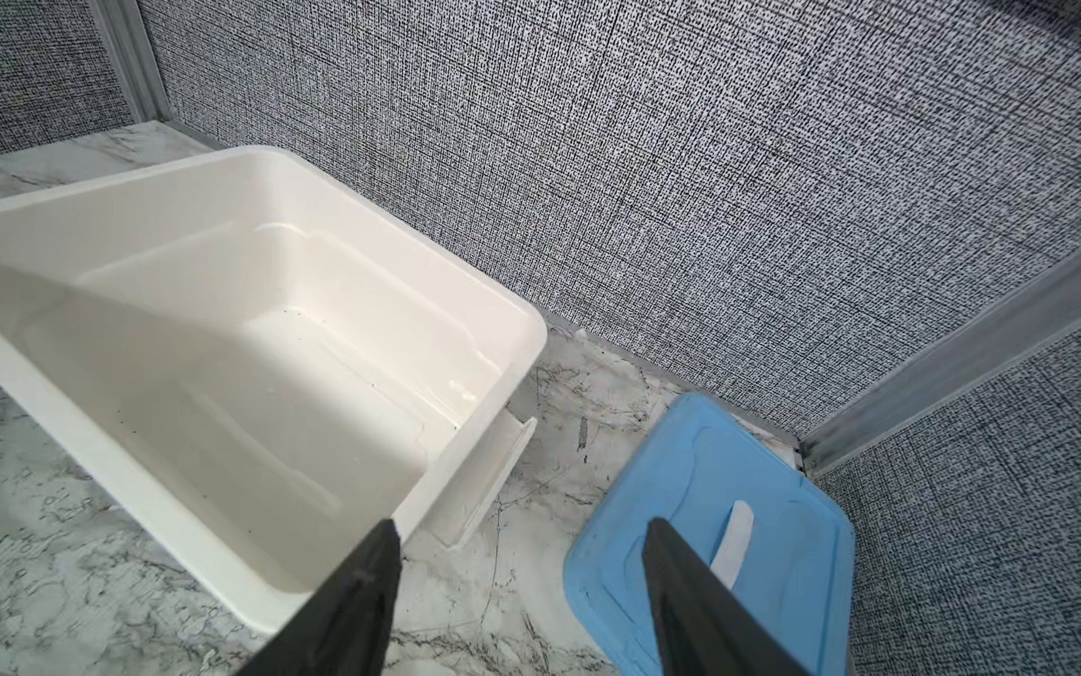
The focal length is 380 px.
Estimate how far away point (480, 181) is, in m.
0.546
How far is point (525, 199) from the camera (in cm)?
53.8
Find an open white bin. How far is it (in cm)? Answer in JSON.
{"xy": [527, 327], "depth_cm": 30.7}
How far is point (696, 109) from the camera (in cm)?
40.8
